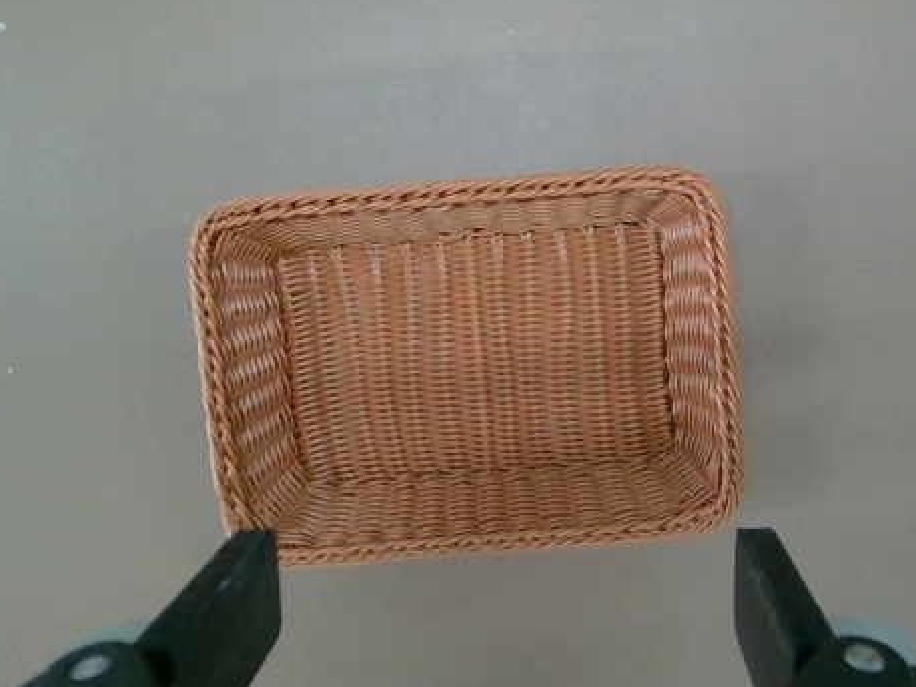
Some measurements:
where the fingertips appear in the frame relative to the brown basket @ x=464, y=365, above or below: below
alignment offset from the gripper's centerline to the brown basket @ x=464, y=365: 5.7 centimeters left, 5.3 centimeters down
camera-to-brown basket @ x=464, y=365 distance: 55.7 centimeters
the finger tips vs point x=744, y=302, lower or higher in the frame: lower
